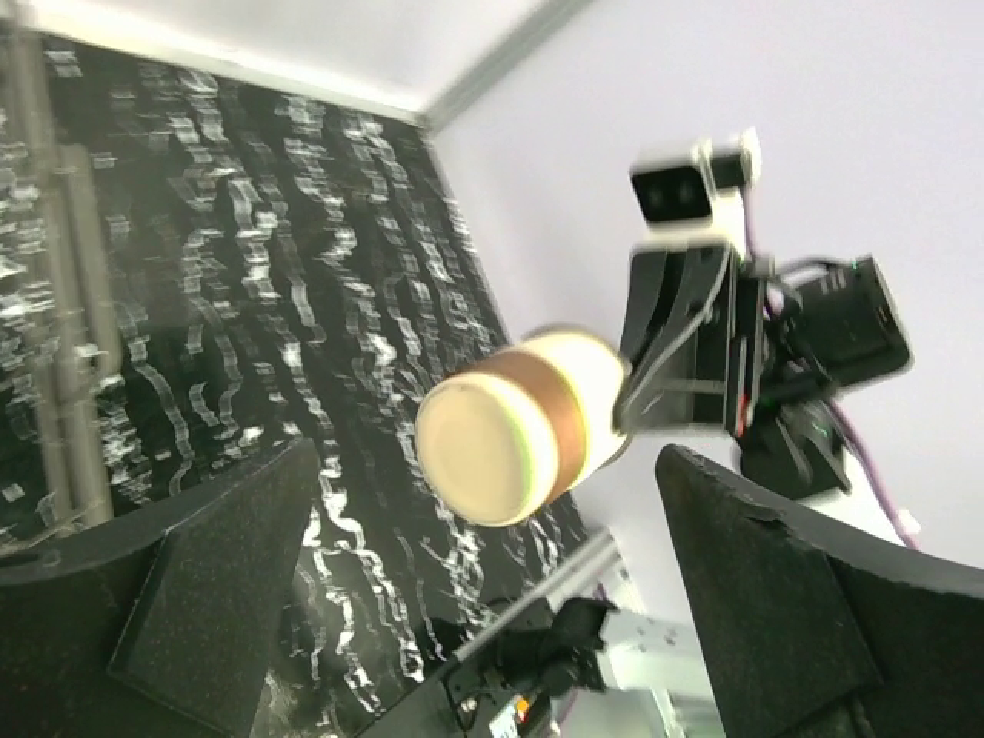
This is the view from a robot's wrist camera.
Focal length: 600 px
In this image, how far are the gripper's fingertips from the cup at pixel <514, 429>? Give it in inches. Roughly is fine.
3 in, roughly.
